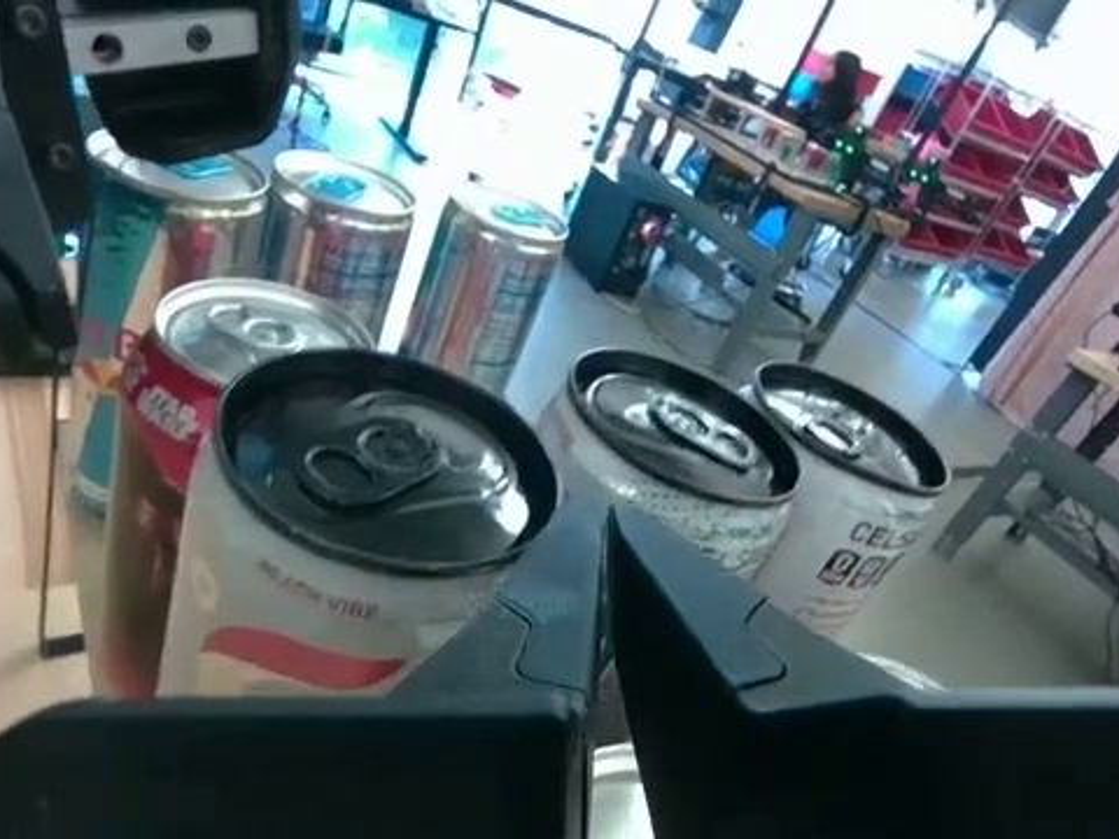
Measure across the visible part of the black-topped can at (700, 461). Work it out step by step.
Physical size ≈ 5.3 cm
Endpoints: (570, 376), (786, 517)
Apparent size = √((786 - 570)² + (517 - 376)²) = 258 px
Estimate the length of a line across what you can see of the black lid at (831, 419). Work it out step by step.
Physical size ≈ 5.3 cm
Endpoints: (756, 382), (948, 478)
Apparent size = √((948 - 756)² + (478 - 382)²) = 215 px
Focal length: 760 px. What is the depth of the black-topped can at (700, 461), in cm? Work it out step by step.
Distance = focal length · physical size / apparent size = 760 · 5.3 / 258 = 15.6 cm
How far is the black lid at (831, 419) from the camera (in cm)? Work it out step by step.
Distance = focal length · physical size / apparent size = 760 · 5.3 / 215 = 18.7 cm
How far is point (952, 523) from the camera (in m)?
2.725
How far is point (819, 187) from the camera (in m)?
3.188
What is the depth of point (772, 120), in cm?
330.3
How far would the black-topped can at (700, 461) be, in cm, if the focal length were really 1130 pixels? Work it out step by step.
Distance = focal length · physical size / apparent size = 1130 · 5.3 / 258 = 23.2 cm
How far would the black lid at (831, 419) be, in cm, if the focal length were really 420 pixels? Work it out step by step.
Distance = focal length · physical size / apparent size = 420 · 5.3 / 215 = 10.4 cm
